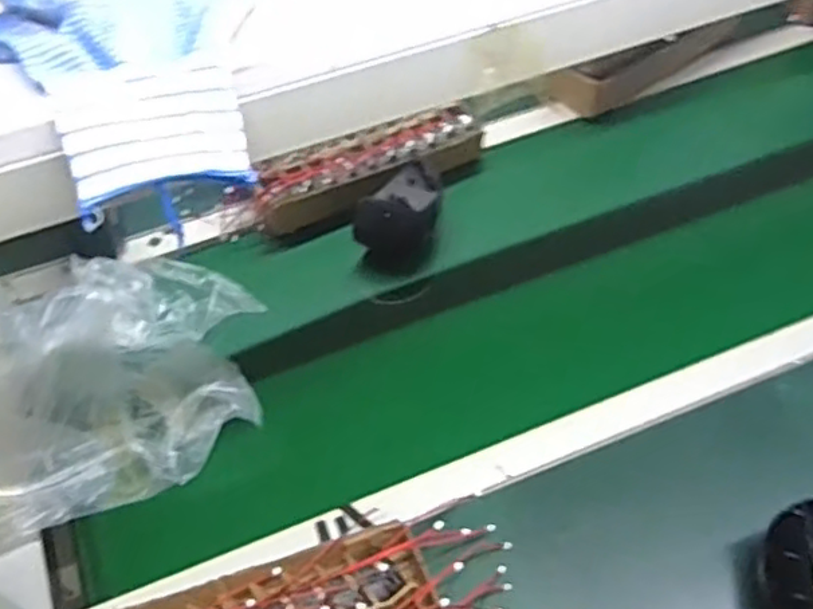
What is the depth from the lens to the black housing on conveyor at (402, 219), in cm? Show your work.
Opposite edges: (407, 163), (407, 275)
Actual size parallel to the image plane ≈ 13.3 cm
Apparent size = 275 - 163 = 112 px
Focal length ≈ 770 px
Distance = focal length · actual size / apparent size = 770 · 13.3 / 112 = 91.4 cm
